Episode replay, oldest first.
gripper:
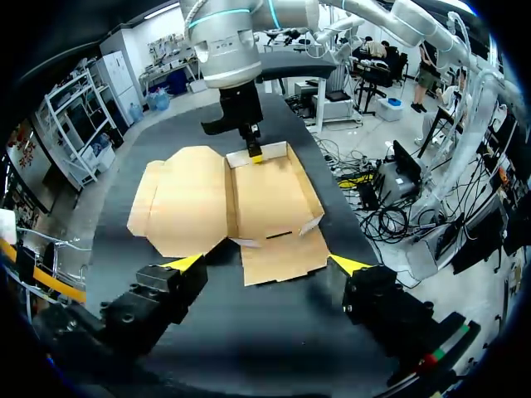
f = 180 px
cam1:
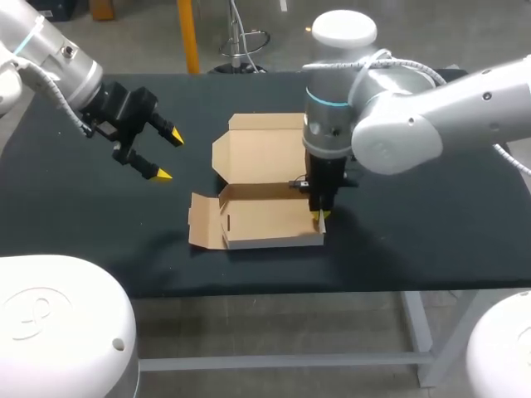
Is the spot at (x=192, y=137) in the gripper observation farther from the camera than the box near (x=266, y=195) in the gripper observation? Yes.
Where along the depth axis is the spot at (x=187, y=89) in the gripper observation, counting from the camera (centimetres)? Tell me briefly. Around 337.8 cm.
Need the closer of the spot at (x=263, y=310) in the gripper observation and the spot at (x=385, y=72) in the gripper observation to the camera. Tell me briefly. the spot at (x=263, y=310) in the gripper observation
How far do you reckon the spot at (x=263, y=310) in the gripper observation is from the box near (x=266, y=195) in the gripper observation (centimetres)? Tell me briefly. It comes to 21.1 cm.
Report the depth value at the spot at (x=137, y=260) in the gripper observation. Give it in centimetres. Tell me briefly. Roughly 27.4 cm from the viewpoint.
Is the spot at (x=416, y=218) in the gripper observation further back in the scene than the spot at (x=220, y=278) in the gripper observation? Yes.
